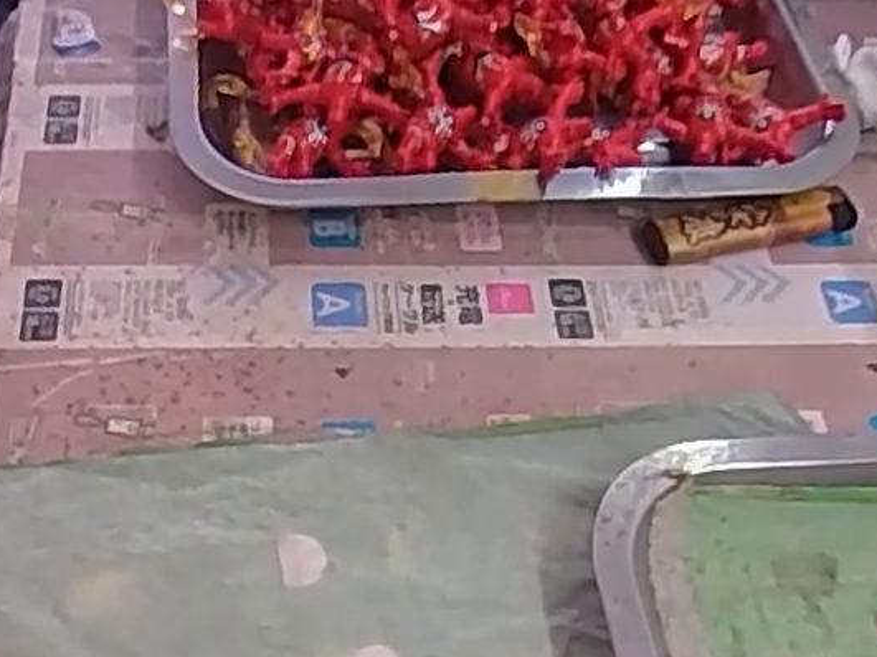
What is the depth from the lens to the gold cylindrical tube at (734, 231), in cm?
40.9
